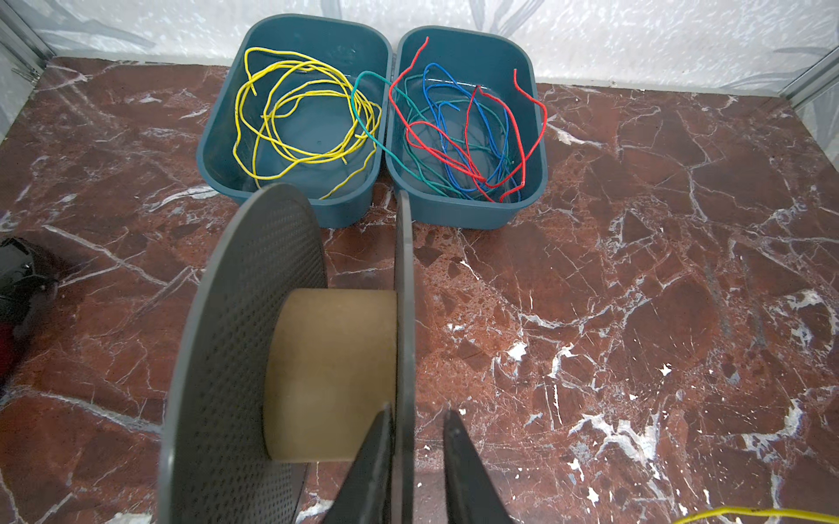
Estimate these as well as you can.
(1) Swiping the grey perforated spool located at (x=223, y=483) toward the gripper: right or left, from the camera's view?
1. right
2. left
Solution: 1
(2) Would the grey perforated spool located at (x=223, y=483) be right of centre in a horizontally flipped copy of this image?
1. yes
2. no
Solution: 1
